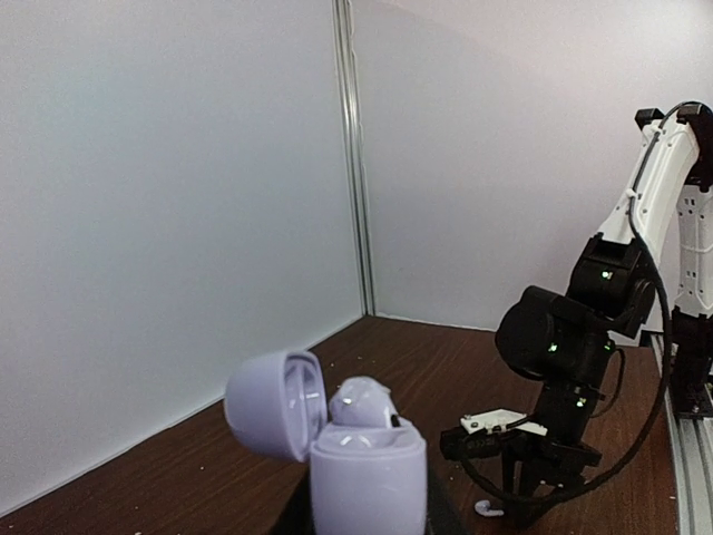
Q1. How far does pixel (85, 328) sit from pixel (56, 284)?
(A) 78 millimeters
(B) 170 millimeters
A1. (A) 78 millimeters

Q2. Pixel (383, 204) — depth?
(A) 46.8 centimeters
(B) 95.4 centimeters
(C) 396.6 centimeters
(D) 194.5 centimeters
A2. (B) 95.4 centimeters

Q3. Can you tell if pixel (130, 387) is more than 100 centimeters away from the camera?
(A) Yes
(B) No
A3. (B) No

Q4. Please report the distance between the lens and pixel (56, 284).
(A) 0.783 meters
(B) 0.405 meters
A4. (B) 0.405 meters

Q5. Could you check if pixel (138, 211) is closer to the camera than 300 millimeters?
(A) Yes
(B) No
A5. (B) No

